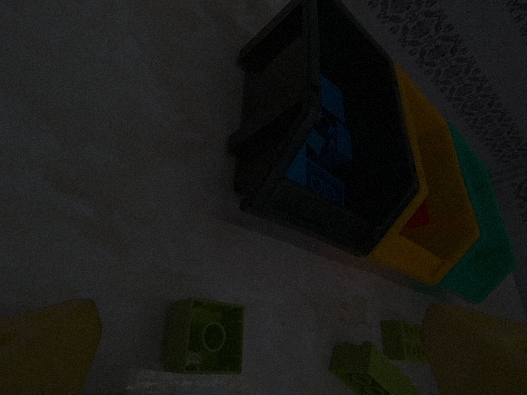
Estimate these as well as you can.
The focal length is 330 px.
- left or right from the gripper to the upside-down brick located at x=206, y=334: left
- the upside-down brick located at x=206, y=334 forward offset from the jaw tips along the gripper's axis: 4 centimeters
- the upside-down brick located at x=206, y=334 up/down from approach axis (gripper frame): 6 centimeters down
